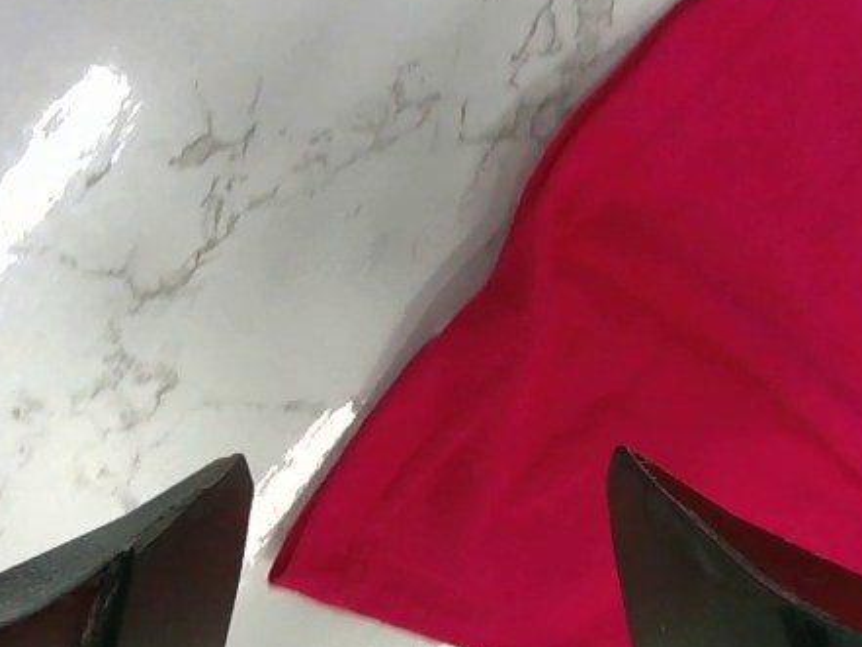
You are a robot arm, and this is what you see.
Find the left/right offset of the crimson cloth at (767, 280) relative to the tips of the gripper. I need it in millimetres.
Answer:
right by 92
Measured only along the gripper's pointing direction, how far away from the fingertips is the crimson cloth (millimetres)? Leave out the unit.
Answer:
72
